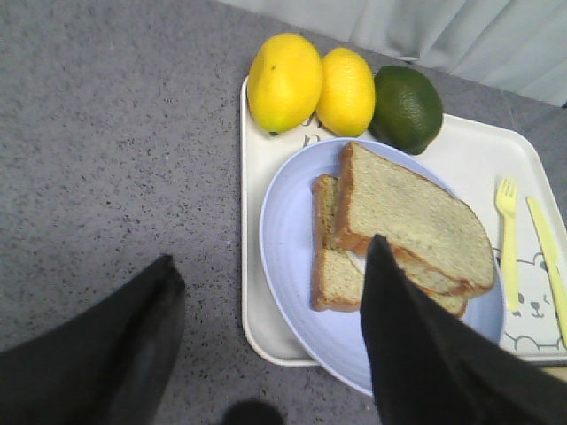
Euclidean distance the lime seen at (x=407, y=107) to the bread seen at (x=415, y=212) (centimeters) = 11.0
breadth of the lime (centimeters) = 6.5
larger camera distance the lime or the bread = lime
